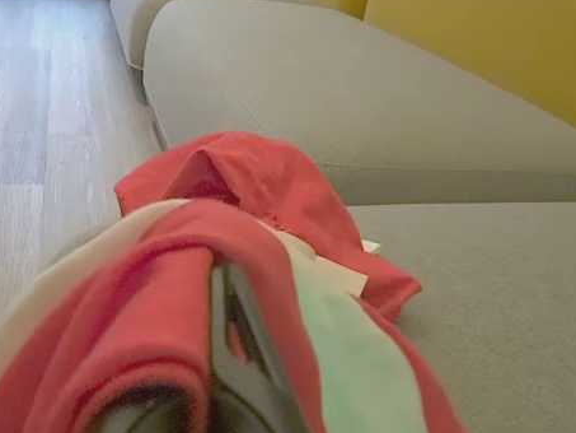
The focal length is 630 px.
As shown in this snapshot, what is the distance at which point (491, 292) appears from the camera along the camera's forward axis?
1.553 ft

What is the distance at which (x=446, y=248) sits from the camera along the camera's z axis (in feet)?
1.738

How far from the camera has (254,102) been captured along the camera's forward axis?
0.899m

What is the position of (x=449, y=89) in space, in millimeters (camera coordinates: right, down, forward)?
(250, -200, 1030)

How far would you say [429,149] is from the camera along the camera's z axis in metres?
0.818

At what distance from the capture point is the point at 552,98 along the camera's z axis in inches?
43.88

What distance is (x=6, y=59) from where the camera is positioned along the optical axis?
2061 mm

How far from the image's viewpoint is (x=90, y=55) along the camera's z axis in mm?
2226

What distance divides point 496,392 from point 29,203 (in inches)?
41.72

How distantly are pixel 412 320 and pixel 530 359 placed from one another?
0.229 ft

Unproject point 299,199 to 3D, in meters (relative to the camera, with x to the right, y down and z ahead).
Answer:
(0.006, -0.010, 0.396)

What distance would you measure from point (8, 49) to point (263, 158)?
2136mm

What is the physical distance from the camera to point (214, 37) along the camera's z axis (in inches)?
47.24

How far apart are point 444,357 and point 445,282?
0.093m

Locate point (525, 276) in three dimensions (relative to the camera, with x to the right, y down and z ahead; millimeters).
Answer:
(175, 45, 506)

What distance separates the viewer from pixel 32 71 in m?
1.969
